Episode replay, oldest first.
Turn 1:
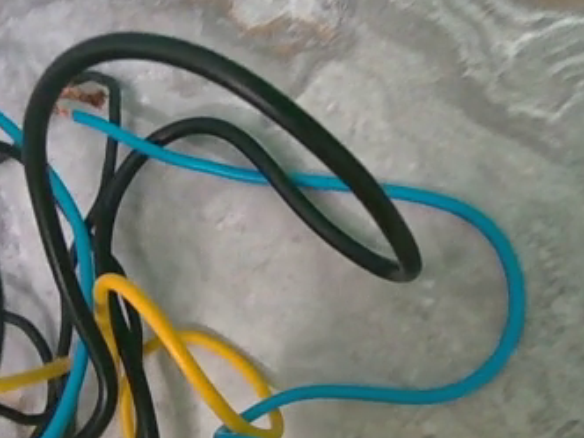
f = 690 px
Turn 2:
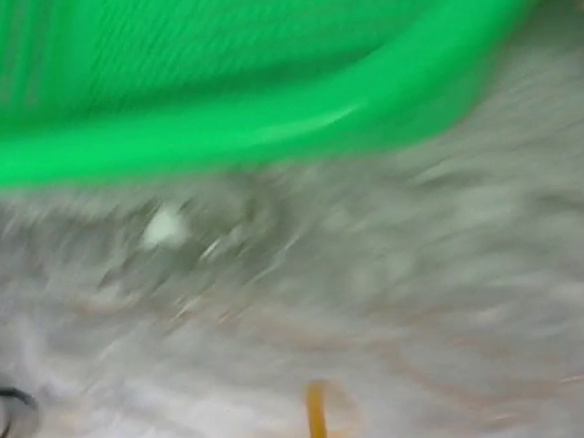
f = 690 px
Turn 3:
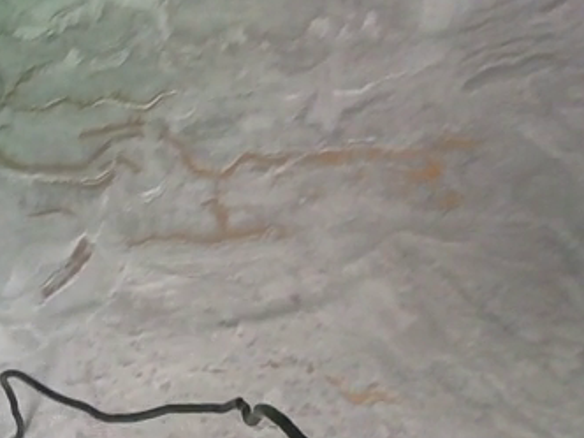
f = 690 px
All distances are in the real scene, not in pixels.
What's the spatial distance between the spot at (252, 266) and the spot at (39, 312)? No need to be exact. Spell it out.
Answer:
seven centimetres
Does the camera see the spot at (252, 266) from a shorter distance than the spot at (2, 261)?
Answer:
yes
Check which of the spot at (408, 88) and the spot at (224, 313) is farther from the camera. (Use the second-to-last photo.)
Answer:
the spot at (224, 313)
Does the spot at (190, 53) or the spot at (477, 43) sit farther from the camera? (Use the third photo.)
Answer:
the spot at (190, 53)
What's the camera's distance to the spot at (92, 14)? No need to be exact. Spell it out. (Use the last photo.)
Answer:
eighteen centimetres
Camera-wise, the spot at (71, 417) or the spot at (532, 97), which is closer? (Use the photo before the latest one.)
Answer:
the spot at (532, 97)
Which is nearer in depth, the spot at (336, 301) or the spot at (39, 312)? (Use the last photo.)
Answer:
the spot at (336, 301)
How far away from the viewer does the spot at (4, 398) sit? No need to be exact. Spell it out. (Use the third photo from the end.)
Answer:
twelve centimetres
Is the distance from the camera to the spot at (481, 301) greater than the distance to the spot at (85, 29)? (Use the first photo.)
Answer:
no
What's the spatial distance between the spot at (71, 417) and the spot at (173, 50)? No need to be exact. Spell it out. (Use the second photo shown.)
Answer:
sixteen centimetres
